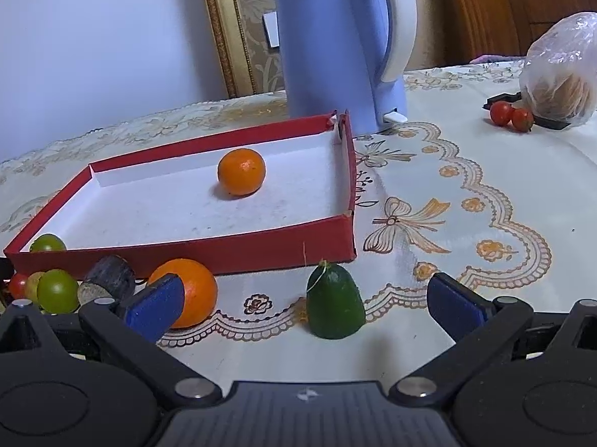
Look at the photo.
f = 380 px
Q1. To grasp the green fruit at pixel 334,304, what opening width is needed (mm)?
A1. ~28 millimetres

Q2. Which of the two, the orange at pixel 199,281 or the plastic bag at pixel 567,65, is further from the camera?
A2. the plastic bag

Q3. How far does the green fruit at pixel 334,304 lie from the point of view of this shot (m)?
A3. ~0.182 metres

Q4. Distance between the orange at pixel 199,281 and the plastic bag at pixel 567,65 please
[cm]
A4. ~38.3 centimetres

